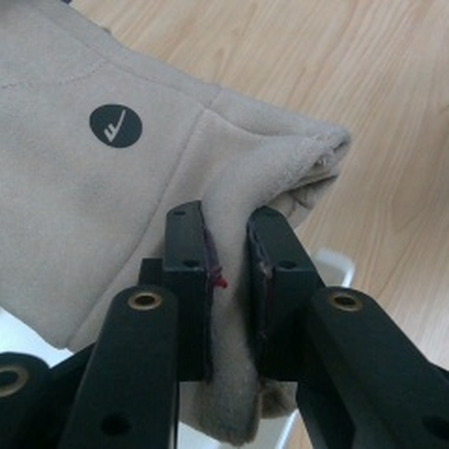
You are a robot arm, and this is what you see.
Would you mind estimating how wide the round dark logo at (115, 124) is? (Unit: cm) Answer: 1.7
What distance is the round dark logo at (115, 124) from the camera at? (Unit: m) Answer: 0.134
